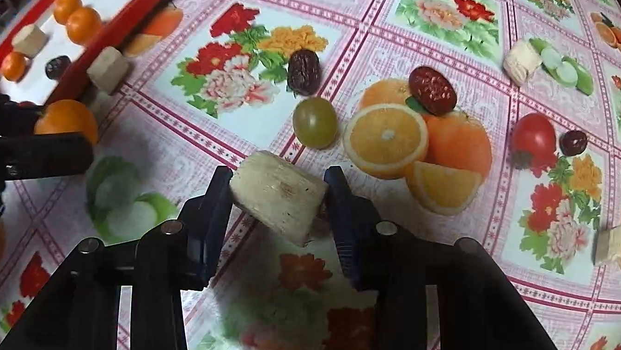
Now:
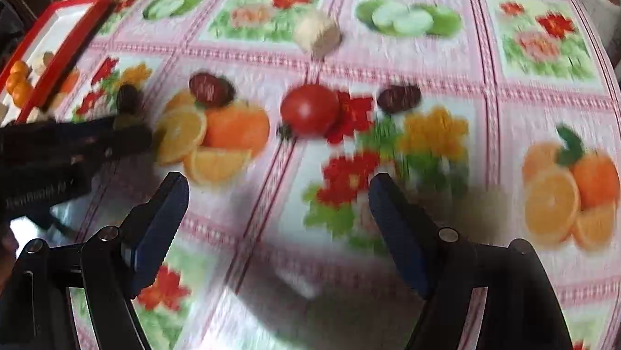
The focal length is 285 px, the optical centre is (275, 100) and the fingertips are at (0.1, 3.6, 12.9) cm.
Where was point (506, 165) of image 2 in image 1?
[616, 209]
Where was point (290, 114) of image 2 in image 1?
[526, 142]
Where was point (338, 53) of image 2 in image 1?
[528, 85]
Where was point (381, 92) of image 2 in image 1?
[565, 133]
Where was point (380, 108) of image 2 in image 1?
[560, 146]
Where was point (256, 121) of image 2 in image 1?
[479, 139]
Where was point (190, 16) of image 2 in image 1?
out of view
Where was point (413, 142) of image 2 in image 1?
[577, 182]
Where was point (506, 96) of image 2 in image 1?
[618, 156]
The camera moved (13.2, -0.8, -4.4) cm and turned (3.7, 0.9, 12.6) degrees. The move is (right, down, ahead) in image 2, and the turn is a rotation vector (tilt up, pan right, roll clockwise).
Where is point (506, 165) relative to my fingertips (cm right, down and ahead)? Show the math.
Match in image 1: (616, 209)
Lens distortion: too large to triangulate
Depth ≈ 11.6 cm
Right of the camera ≈ 12.8 cm
Down from the camera ≈ 3.6 cm
From the fingertips = (right, down, depth) - fingertips = (12.8, 3.6, 11.6) - (0.1, 3.6, 12.9) = (12.7, 0.0, -1.3) cm
Is that point where the fingertips would close? no
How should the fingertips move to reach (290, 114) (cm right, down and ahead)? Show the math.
Match in image 1: (526, 142)
Lens distortion: too large to triangulate
Depth ≈ 15.1 cm
Right of the camera = (x - centre x) · depth / focal length = (290 - 275) · 15.1 / 285 = 0.8 cm
Down from the camera = (y - centre y) · depth / focal length = (114 - 100) · 15.1 / 285 = 0.7 cm
From the fingertips = (right, down, depth) - fingertips = (0.8, 0.7, 15.1) - (0.1, 3.6, 12.9) = (0.7, -2.9, 2.2) cm
Is that point where the fingertips would close? no
